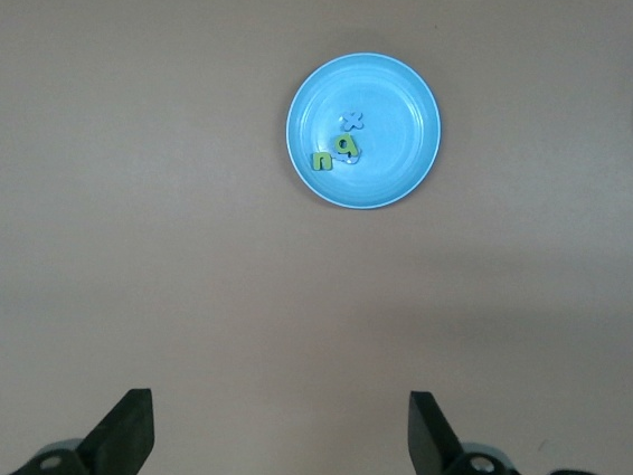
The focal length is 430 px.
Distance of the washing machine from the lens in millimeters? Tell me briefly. This image doesn't seem to have a washing machine in it.
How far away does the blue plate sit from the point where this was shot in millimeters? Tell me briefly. 588mm.
